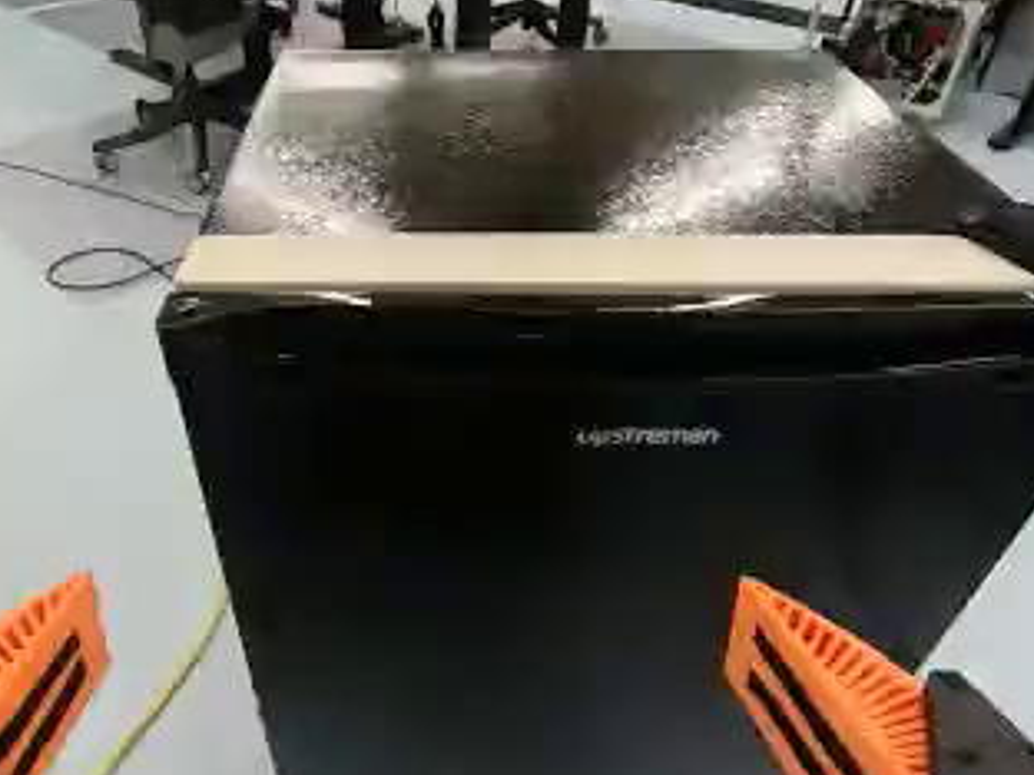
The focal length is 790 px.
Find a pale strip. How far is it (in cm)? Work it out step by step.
Pixel: (618, 263)
Edge pixels: (183, 263), (1012, 263)
Size in pixels = 1012 - 183 = 829 px
Real size ≈ 42.3 cm
Distance from the camera = focal length · real size / size in pixels = 790 · 42.3 / 829 = 40.3 cm
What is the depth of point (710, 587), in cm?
47.8
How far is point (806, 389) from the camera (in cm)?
38.0
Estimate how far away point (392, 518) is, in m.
0.442
